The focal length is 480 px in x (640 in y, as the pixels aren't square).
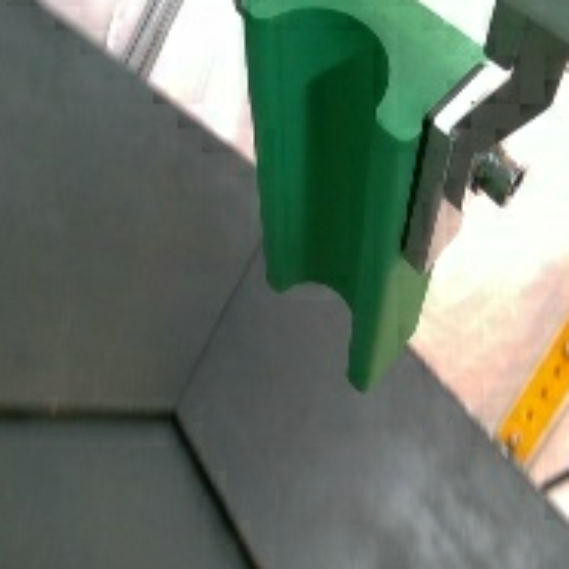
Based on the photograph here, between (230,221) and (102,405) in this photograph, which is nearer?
(102,405)

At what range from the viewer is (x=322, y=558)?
0.35 meters

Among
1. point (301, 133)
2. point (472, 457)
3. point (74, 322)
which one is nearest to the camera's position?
point (301, 133)

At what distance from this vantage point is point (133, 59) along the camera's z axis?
854 millimetres

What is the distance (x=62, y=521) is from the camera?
0.924 ft

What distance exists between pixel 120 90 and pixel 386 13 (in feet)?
1.00

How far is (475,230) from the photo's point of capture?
50.5cm

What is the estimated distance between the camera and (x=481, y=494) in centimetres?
37.3

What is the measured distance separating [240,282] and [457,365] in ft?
0.78

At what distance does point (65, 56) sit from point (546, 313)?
0.46m

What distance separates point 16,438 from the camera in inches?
11.83

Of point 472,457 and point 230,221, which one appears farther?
point 230,221

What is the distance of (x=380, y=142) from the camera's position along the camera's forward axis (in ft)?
0.38

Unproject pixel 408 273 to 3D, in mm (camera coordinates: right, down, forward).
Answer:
(40, -3, 150)

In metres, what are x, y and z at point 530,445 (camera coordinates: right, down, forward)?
(0.228, 0.112, 0.433)

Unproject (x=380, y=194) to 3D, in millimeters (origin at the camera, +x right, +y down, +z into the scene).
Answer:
(25, -18, 122)

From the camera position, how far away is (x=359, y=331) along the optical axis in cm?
16.2

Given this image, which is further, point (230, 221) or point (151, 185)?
point (230, 221)

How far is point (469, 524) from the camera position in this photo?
0.36 metres

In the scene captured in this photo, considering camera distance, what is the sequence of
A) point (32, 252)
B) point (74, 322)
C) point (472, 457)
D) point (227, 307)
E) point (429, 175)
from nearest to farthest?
point (429, 175) < point (32, 252) < point (74, 322) < point (472, 457) < point (227, 307)

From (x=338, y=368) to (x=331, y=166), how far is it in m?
0.28

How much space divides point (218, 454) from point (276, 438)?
0.154ft

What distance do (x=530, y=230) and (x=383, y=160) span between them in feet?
1.40
